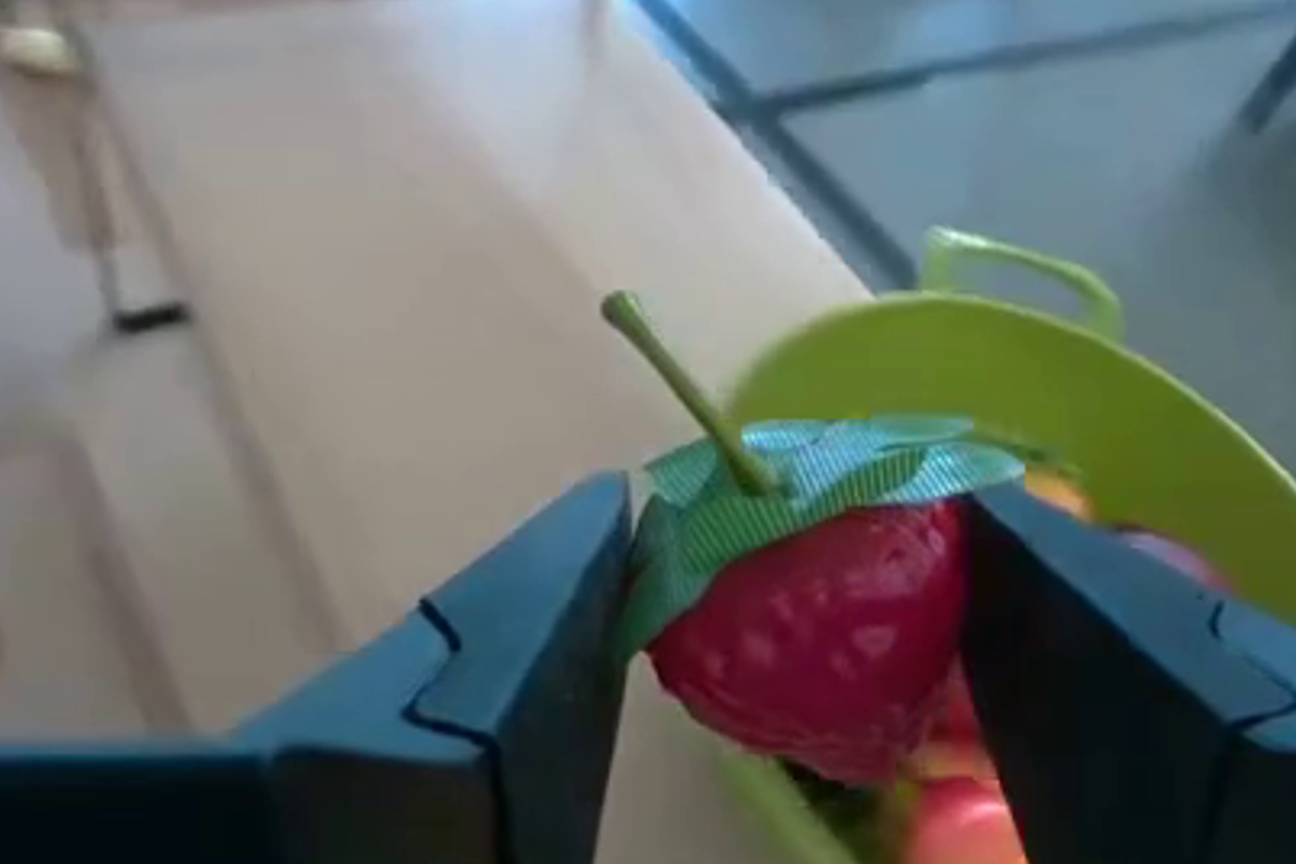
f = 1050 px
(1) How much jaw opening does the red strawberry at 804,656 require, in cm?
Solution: Approximately 2.2 centimeters.
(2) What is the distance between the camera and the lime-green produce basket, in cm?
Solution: Approximately 25.2 centimeters.
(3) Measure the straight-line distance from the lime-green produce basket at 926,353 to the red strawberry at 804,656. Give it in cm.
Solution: Approximately 17.0 centimeters.
